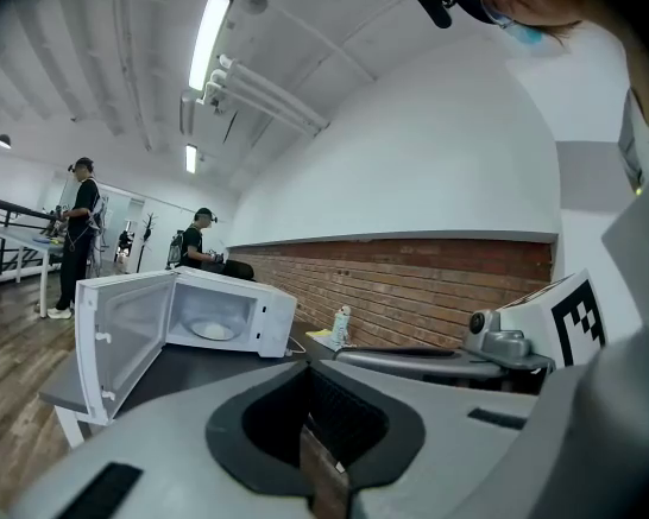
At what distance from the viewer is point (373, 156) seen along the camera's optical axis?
114.5 centimetres

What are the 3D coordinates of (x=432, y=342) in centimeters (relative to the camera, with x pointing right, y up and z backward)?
(50.5, -37.3, -72.6)

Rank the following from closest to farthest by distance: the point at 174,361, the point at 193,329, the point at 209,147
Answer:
the point at 174,361 < the point at 193,329 < the point at 209,147

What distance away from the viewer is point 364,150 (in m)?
1.233

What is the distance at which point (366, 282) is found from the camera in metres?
1.099

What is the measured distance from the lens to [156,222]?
3.360 m

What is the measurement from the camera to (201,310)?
69.5 centimetres

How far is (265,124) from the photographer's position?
2.294 m

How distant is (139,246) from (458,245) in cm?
562.5

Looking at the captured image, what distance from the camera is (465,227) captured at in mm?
641

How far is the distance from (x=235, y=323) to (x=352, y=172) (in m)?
1.242

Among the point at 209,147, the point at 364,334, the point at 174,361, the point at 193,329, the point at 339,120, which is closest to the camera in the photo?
the point at 174,361

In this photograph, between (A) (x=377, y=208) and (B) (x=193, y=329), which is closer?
(B) (x=193, y=329)

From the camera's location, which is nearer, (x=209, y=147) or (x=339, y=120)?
(x=339, y=120)

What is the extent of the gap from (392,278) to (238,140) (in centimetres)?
338.3

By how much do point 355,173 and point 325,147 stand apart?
2.378 feet

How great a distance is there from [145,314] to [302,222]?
4.707 ft

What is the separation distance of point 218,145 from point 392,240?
10.426ft

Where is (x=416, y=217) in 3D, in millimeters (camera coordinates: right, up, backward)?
(442, 202, -821)

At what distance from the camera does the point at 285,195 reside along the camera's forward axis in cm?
212.0

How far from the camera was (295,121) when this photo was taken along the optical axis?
1788 mm

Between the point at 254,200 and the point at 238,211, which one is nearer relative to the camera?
the point at 254,200

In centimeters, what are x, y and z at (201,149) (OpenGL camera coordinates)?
(-218.8, 209.4, -259.3)
